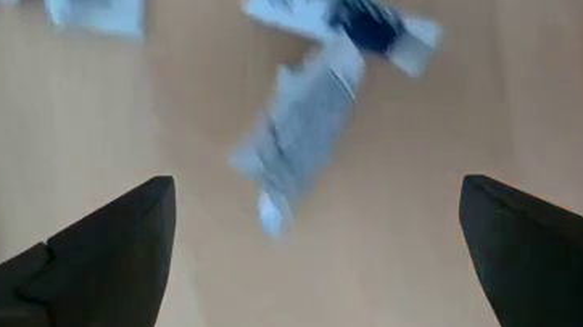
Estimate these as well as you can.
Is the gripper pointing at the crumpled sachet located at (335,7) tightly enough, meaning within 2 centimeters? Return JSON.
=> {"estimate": false}
